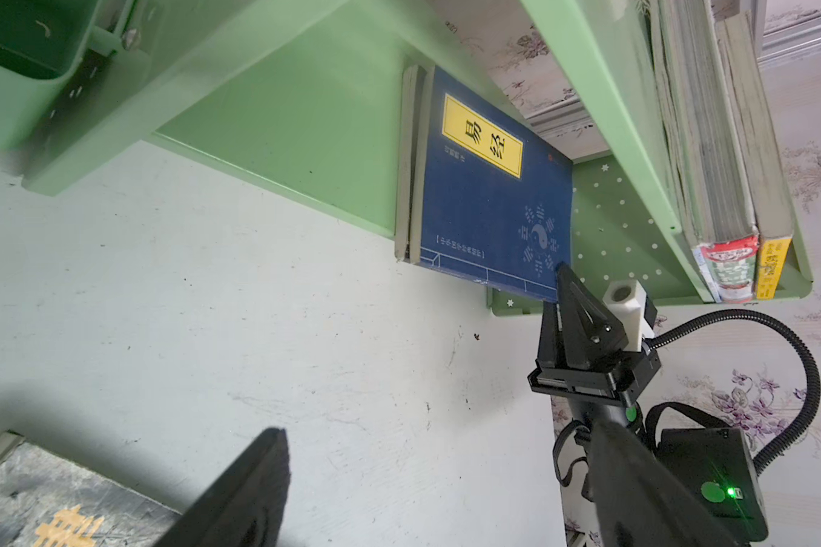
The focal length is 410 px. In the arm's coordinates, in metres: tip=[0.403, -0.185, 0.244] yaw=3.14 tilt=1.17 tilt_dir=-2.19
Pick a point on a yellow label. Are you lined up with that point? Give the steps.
Yellow label: pixel (470, 130)
Going straight down, the gripper lands at: (99, 415)
Gap right in the picture ~ 0.135 m
Gap up in the picture ~ 0.178 m
Picture right, in the arm's axes = (cos(yaw), sin(yaw)) = (cos(3.14), sin(3.14)) = (-1.000, 0.002)
Picture up, in the arm's axes = (-sin(yaw), cos(yaw)) = (-0.002, -1.000)
Move = gap right * picture right + gap up * picture up = 0.135 * (-1.000, 0.002) + 0.178 * (-0.002, -1.000) = (-0.135, -0.178) m
New position = tip + move = (0.403, -0.185) + (-0.135, -0.178) = (0.268, -0.363) m
Length of the move = sqrt((-0.135)**2 + (-0.178)**2) = 0.223 m
Lined up (within 0.02 m)? 0.223 >= 0.02, so no
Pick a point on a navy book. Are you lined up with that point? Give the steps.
Navy book: pixel (490, 213)
Going straight down, the gripper lands at: (99, 415)
Gap right in the picture ~ 0.167 m
Gap up in the picture ~ 0.128 m
Picture right, in the arm's axes = (cos(yaw), sin(yaw)) = (cos(3.14), sin(3.14)) = (-1.000, 0.002)
Picture up, in the arm's axes = (-sin(yaw), cos(yaw)) = (-0.002, -1.000)
Move = gap right * picture right + gap up * picture up = 0.167 * (-1.000, 0.002) + 0.128 * (-0.002, -1.000) = (-0.167, -0.128) m
New position = tip + move = (0.403, -0.185) + (-0.167, -0.128) = (0.236, -0.313) m
Length of the move = sqrt((-0.167)**2 + (-0.128)**2) = 0.210 m
Lined up (within 0.02 m)? 0.210 >= 0.02, so no
